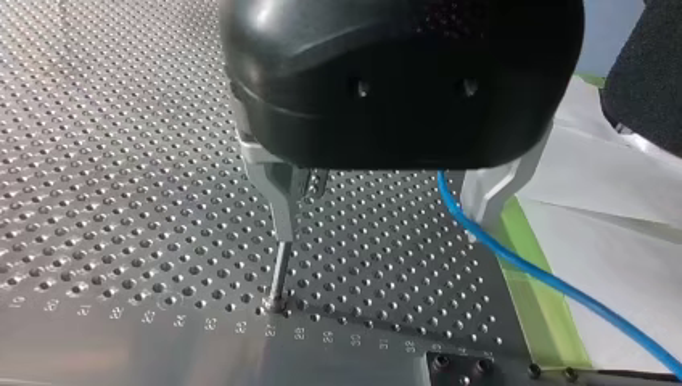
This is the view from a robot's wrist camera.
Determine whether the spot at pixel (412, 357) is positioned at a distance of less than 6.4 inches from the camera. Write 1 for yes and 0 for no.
0
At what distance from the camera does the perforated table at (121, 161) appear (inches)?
17.0 inches
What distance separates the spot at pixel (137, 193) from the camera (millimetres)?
406 millimetres
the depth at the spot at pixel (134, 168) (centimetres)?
43.0 centimetres
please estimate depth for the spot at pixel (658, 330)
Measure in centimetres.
42.0 centimetres
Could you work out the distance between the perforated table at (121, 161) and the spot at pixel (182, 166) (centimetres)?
5.1 centimetres
